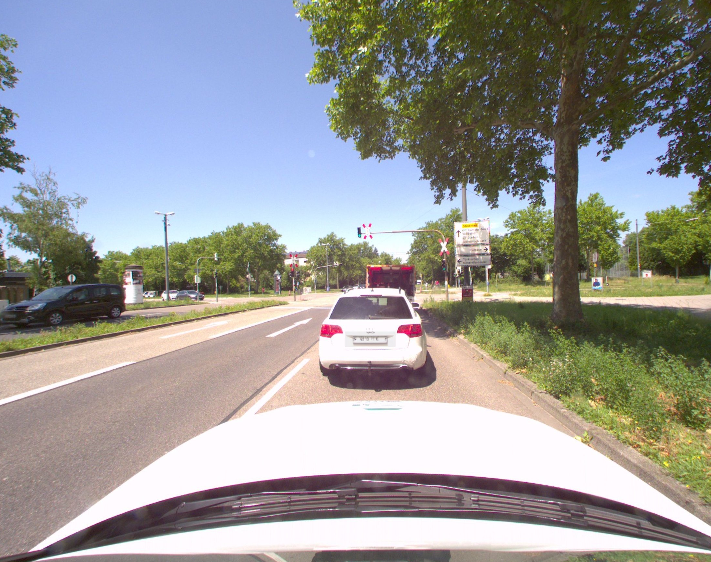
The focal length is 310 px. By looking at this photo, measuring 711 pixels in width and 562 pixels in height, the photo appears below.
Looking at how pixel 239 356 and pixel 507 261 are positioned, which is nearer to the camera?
pixel 239 356

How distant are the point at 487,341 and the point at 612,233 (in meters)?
53.7

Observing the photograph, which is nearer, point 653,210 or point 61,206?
point 61,206

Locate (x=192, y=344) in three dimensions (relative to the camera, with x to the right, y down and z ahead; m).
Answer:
(-4.24, 1.66, 8.50)

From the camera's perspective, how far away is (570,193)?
24.4ft

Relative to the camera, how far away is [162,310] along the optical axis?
74.1 ft

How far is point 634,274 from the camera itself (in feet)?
178

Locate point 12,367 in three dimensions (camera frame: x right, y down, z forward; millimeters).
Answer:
(-6792, 1684, 6661)

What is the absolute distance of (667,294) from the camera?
18940 mm

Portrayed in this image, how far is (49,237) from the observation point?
107ft

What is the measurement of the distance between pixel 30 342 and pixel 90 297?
860cm

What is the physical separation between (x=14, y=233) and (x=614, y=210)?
72065 mm

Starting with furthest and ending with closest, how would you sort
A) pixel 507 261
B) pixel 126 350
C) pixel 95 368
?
pixel 507 261, pixel 126 350, pixel 95 368

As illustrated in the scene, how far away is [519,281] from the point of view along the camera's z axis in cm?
5746

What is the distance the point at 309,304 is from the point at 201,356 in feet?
59.2

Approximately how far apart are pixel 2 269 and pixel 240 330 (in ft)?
87.7

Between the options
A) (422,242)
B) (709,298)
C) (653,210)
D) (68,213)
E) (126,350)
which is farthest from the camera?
(422,242)

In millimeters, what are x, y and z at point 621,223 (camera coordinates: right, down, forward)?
(39190, -8392, 44106)

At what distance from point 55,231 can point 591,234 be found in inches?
2566

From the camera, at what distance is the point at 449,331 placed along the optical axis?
29.5 feet

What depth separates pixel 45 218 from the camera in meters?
32.4

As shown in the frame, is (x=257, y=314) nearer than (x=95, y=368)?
No

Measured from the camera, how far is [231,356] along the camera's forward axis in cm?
686
